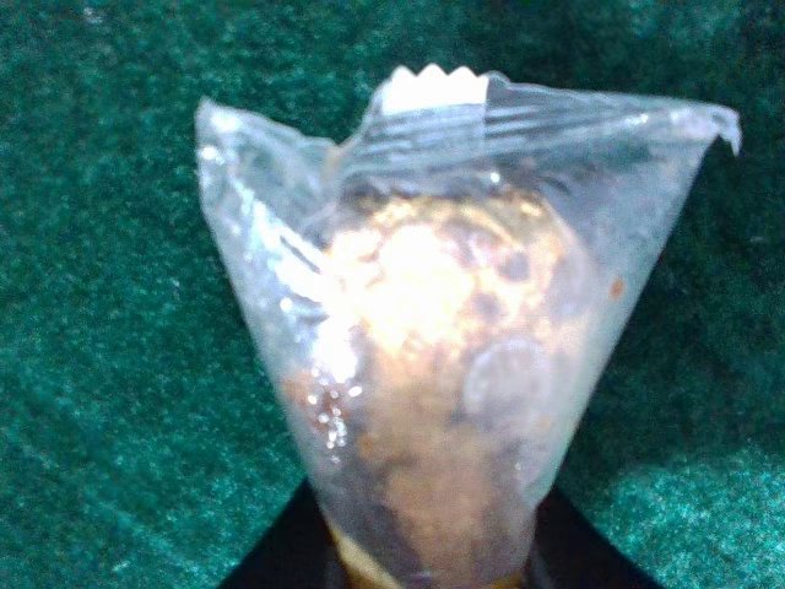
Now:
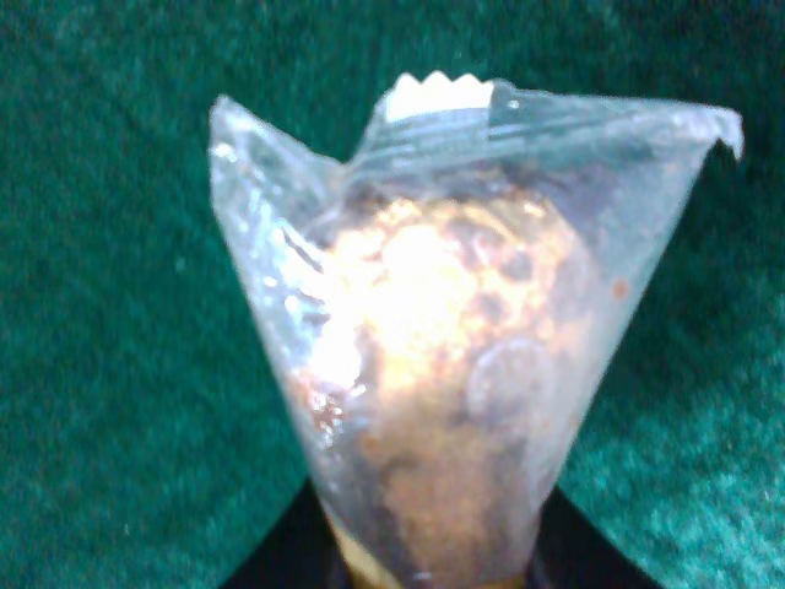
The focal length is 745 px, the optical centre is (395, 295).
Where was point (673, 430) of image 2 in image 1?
out of view
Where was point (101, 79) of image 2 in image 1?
out of view
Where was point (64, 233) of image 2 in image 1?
out of view
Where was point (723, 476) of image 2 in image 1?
out of view
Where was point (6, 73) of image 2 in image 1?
out of view
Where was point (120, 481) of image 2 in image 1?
out of view
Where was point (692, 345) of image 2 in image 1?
out of view
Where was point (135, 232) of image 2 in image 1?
[53, 538]
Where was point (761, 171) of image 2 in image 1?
out of view
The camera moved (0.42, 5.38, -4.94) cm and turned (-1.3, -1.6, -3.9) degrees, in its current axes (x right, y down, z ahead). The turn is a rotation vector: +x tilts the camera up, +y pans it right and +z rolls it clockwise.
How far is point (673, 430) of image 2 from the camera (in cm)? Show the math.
Same point in image 1: out of view, so can't triangulate
Depth: about 20.5 cm
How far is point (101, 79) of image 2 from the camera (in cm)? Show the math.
Same point in image 1: out of view, so can't triangulate
Depth: about 17.3 cm
